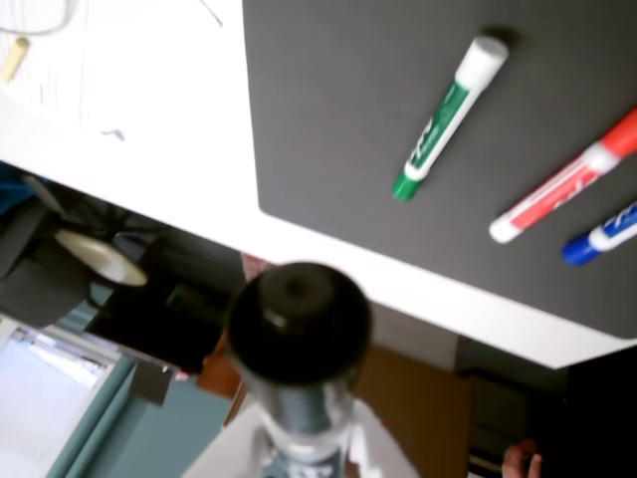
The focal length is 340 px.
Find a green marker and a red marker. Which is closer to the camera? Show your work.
Green marker: pixel (488, 52), depth ≈ 16.3 cm
Red marker: pixel (604, 153), depth ≈ 18.4 cm
Depths: 16.3 < 18.4
Closer: green marker
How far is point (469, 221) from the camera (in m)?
0.281
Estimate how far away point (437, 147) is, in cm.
21.5
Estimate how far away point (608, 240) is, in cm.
22.7
